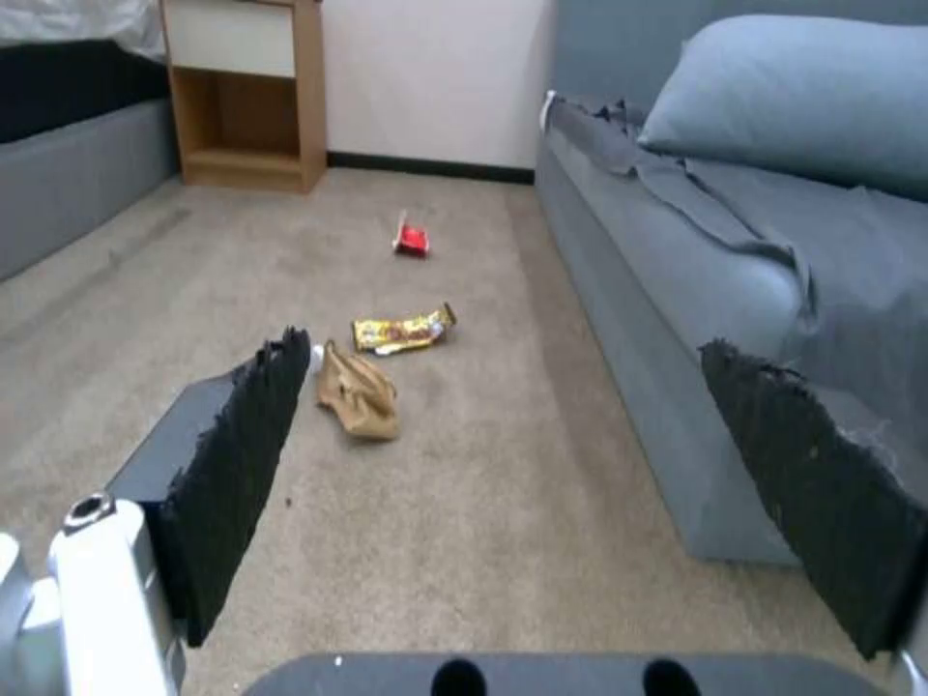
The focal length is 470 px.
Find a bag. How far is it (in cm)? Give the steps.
Position in the image: (353, 388)
Opposite edges: (322, 360), (398, 435)
Size in pixels = √((398 − 322)² + (435 − 360)²) = 107 px
Real size ≈ 16.3 cm
Depth = focal length × real size / size in pixels = 470 × 16.3 / 107 = 71.6 cm
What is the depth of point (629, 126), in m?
0.98
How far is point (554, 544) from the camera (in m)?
0.60
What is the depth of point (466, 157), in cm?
184.4
